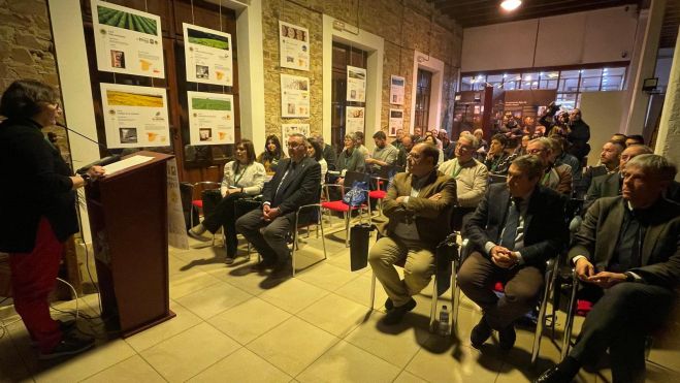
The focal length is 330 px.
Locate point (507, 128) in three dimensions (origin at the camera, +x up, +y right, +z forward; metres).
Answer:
(1.19, 3.15, 6.20)

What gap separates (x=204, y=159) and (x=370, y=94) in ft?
13.8

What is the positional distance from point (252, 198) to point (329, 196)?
1.82 m

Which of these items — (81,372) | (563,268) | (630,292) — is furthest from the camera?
(563,268)

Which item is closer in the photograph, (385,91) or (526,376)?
(526,376)

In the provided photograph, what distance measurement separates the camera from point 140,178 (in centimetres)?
202

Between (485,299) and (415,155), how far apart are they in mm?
1049

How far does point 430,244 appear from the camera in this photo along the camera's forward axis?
2332 millimetres

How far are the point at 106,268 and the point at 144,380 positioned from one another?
31.5 inches

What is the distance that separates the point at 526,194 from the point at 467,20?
991 centimetres

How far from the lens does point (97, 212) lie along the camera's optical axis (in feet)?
6.81

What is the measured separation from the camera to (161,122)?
13.5ft

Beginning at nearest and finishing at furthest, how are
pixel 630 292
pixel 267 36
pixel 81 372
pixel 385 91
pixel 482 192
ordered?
pixel 630 292 → pixel 81 372 → pixel 482 192 → pixel 267 36 → pixel 385 91

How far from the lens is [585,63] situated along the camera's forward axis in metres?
9.02

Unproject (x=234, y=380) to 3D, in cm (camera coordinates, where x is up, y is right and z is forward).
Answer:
(-105, -58, 182)

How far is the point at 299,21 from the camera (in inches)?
215

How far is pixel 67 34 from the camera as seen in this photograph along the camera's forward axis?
3.20m

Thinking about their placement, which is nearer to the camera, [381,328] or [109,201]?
[109,201]

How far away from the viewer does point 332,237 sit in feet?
14.0

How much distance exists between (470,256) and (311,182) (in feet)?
5.19

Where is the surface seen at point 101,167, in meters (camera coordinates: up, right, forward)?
(0.13, -1.35, 1.86)

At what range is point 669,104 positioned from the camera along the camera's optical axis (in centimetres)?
258
